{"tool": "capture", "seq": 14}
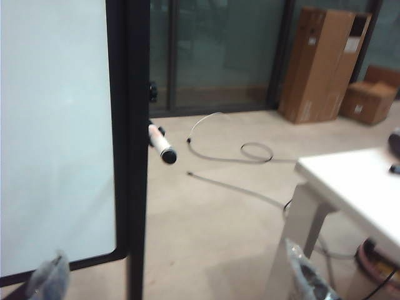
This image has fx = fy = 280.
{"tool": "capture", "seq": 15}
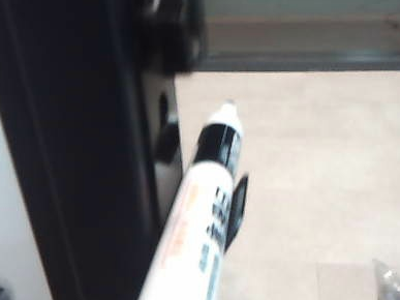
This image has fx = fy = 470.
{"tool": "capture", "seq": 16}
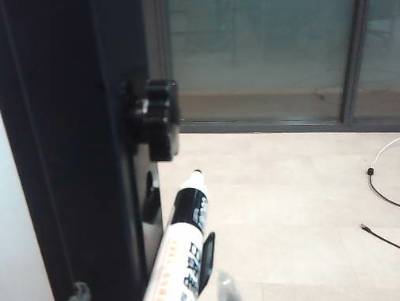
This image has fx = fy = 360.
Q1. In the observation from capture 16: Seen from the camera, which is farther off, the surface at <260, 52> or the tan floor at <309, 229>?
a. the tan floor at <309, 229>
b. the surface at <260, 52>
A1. b. the surface at <260, 52>

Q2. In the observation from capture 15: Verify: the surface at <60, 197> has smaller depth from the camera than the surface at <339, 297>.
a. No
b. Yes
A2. b. Yes

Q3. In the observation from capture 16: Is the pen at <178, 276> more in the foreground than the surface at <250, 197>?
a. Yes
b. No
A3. a. Yes

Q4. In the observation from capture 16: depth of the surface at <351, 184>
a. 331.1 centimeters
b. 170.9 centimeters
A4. b. 170.9 centimeters

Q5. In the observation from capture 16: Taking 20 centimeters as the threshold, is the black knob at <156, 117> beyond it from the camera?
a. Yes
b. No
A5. b. No

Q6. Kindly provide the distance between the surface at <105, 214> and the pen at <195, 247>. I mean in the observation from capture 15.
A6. 2.2 centimeters.

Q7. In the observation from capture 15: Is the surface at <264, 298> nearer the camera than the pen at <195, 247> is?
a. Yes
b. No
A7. b. No

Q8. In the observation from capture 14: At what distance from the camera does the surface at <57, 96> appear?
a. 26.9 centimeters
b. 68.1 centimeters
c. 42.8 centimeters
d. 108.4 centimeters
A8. a. 26.9 centimeters

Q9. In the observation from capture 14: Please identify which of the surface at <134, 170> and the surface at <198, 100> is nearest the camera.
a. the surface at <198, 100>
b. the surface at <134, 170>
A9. b. the surface at <134, 170>

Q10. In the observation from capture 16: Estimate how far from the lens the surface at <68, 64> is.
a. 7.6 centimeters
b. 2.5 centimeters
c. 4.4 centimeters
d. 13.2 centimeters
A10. a. 7.6 centimeters

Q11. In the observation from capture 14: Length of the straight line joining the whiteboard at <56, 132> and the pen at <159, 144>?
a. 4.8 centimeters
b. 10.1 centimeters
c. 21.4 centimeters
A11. b. 10.1 centimeters

